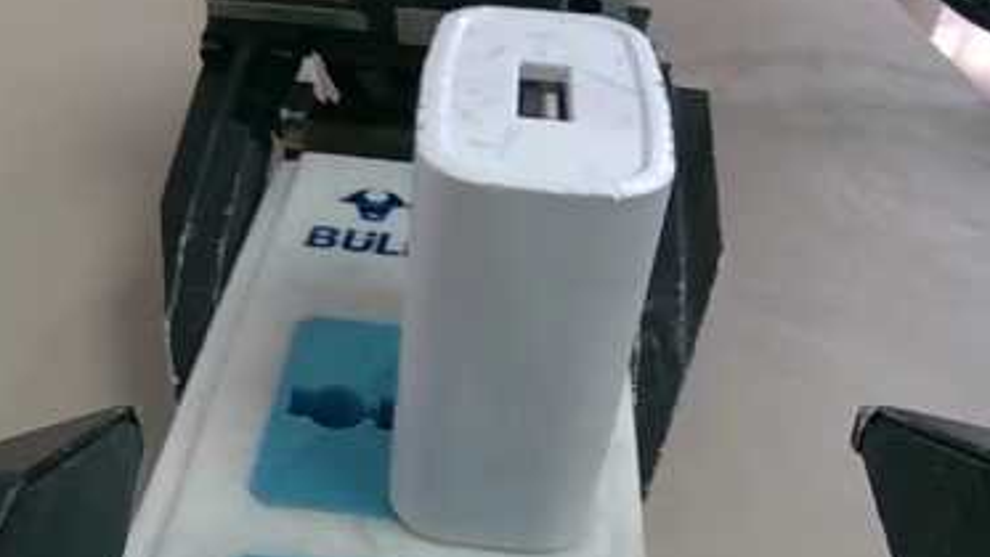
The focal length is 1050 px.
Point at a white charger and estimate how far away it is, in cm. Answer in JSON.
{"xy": [532, 271], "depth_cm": 10.3}
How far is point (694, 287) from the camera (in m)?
0.167
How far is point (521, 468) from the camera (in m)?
0.117
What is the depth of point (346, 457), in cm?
13.5
